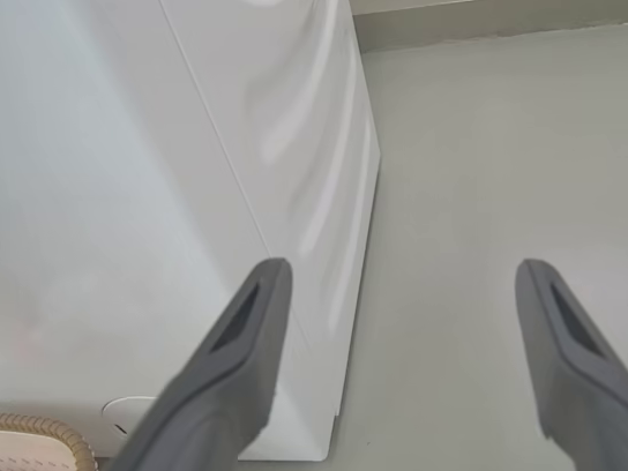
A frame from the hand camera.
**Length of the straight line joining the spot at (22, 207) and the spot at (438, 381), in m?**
Just about 0.383 metres.

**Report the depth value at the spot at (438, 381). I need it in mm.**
Its depth is about 535 millimetres.

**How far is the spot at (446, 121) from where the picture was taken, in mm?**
The camera is 847 millimetres from the spot at (446, 121).

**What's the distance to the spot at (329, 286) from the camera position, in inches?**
20.2 inches from the camera.

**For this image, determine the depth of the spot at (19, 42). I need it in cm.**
The camera is 23.6 centimetres from the spot at (19, 42).

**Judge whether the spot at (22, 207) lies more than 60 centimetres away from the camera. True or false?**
False.

